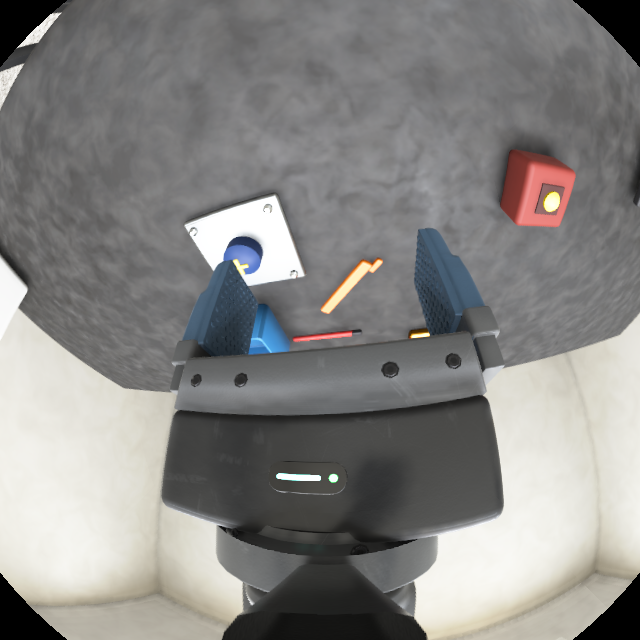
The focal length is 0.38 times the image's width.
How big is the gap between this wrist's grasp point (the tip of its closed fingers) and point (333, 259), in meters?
0.23

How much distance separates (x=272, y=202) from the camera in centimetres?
25.9

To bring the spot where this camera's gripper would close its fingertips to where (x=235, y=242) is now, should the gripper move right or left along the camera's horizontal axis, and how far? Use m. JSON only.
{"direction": "left", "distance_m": 0.111}

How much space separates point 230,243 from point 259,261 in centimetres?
4.6

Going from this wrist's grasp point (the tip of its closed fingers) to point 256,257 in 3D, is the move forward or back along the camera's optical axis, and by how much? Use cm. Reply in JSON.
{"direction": "forward", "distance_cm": 17.0}

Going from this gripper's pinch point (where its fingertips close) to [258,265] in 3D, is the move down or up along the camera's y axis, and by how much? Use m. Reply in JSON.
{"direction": "up", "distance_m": 0.044}

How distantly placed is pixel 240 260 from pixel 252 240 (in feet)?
0.10

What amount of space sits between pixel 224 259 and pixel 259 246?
4.9cm

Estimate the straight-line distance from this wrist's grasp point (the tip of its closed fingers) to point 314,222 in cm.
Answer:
19.3

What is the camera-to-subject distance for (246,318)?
0.13 m

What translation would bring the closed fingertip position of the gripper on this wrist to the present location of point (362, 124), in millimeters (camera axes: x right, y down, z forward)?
(39, -172, 63)

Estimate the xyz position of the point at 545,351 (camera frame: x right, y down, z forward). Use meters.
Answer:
(0.784, 0.110, 0.595)

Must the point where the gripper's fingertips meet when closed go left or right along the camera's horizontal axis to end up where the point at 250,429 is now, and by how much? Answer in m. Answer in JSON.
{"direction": "left", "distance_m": 0.022}

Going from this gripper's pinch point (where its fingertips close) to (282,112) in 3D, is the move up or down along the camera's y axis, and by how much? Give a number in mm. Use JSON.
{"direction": "up", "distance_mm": 180}

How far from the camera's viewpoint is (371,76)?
0.15m

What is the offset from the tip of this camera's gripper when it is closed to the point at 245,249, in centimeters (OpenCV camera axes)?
(-9.7, -6.0, 15.9)

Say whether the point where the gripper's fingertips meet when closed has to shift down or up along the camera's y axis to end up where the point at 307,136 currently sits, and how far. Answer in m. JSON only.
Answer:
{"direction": "up", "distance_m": 0.163}

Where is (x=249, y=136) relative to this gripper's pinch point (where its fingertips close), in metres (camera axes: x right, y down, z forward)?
(-0.078, -0.167, 0.073)

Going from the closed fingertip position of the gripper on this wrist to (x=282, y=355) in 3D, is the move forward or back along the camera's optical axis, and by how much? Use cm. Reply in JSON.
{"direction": "back", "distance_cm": 5.7}

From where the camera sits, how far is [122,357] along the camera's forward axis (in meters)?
0.66
